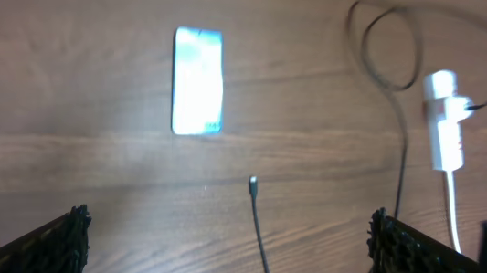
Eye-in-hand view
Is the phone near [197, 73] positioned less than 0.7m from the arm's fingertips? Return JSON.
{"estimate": true}
